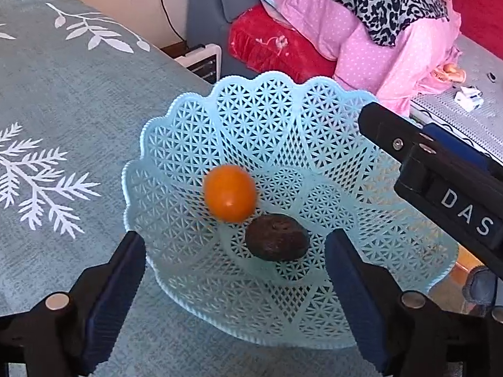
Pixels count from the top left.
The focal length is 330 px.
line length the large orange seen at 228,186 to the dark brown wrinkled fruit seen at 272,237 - 4.4 centimetres.
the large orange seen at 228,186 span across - 3.5 centimetres.
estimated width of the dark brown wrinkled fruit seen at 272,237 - 4.1 centimetres.
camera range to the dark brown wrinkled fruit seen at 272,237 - 19.1 centimetres.
